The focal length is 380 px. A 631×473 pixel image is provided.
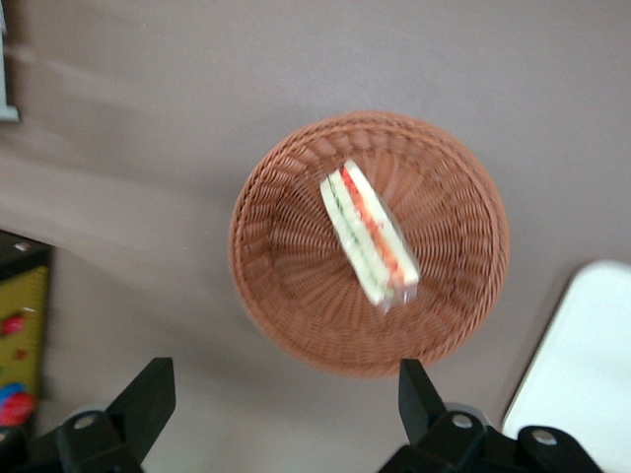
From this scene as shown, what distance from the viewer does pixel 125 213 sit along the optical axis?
478 millimetres

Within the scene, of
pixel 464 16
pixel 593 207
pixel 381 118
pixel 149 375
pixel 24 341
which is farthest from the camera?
pixel 24 341

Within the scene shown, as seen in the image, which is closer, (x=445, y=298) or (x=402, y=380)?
(x=402, y=380)

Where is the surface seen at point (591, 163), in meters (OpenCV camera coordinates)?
(0.297, -0.086, 0.414)

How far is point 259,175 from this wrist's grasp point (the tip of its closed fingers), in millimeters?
261

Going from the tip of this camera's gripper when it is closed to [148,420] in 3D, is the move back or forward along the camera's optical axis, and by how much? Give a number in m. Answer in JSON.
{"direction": "back", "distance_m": 0.038}

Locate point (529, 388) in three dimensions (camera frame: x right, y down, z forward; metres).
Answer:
(0.271, 0.188, 0.486)

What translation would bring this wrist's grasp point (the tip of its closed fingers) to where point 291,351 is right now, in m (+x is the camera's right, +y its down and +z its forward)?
(-0.019, 0.075, 0.281)

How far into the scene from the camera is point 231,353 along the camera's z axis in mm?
516

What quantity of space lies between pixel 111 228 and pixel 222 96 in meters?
0.220

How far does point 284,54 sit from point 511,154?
0.271 metres

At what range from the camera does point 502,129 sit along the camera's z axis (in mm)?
413

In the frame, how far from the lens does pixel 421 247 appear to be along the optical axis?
43.7 centimetres

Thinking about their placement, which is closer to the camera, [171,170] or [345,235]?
[345,235]

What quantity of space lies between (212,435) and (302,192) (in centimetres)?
38.3

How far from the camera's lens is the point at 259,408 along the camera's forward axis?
0.535 metres

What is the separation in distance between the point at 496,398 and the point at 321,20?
19.88 inches

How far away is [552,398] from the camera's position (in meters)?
0.488

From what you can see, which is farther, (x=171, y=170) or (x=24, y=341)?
(x=24, y=341)

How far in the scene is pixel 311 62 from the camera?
16.27 inches

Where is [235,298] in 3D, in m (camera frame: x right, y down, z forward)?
(-0.107, 0.073, 0.495)

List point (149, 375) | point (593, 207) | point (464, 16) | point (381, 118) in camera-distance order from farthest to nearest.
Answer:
1. point (593, 207)
2. point (464, 16)
3. point (381, 118)
4. point (149, 375)

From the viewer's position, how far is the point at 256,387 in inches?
20.73

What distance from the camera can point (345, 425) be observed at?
52.9 centimetres

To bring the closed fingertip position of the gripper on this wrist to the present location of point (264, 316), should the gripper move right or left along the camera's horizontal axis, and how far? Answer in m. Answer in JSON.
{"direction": "left", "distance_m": 0.050}

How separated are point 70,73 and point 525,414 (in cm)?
70.2

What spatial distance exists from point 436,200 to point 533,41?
0.610 feet
